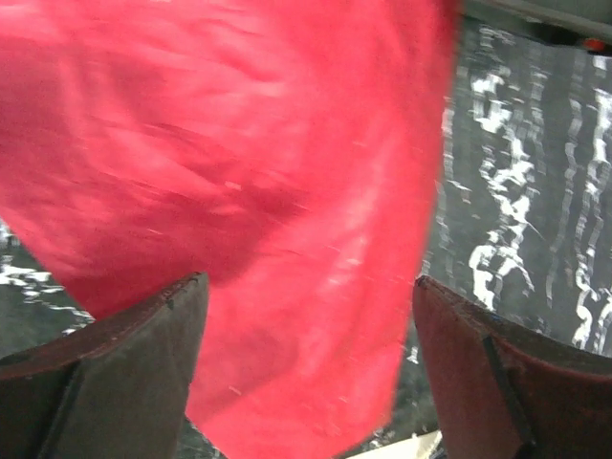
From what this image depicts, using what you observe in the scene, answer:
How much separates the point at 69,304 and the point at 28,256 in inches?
1.30

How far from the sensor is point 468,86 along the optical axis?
0.283m

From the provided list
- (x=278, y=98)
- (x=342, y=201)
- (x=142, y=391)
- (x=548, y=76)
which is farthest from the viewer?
(x=548, y=76)

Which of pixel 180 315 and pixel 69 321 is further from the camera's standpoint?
pixel 69 321

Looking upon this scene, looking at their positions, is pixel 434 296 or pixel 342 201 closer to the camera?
pixel 434 296

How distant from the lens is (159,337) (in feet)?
0.347

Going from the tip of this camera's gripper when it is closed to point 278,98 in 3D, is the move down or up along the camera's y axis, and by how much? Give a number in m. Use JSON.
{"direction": "up", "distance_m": 0.079}

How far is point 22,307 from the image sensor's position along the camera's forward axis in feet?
0.708

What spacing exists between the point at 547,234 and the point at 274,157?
287mm

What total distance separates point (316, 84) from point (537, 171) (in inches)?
9.33

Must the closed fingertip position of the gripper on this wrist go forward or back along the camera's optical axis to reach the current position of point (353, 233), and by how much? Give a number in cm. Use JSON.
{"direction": "forward", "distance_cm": 7.2}

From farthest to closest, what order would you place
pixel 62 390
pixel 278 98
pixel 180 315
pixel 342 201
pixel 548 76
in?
pixel 548 76 → pixel 342 201 → pixel 278 98 → pixel 180 315 → pixel 62 390

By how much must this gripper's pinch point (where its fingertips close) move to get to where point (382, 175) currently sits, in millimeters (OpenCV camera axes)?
(40, -47, 67)

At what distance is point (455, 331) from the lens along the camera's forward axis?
0.105 m

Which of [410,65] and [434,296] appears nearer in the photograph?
[434,296]

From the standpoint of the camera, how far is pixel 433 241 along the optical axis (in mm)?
312

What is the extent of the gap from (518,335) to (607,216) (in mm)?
390

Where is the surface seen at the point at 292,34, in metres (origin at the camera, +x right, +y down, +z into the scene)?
(-0.006, -0.084, 0.179)

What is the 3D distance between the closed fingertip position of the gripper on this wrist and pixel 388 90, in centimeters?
11.0

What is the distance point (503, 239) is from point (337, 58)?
0.763ft

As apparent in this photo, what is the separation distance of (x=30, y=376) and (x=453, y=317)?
9.1cm

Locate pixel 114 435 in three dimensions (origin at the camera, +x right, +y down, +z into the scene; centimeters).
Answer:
(-3.9, 4.2, 8.3)

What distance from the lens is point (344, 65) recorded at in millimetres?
190

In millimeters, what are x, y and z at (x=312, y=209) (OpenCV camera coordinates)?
(3, -10, 212)

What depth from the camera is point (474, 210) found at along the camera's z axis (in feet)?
1.049

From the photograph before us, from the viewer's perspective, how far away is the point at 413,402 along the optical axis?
35.7 centimetres

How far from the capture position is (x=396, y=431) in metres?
0.360
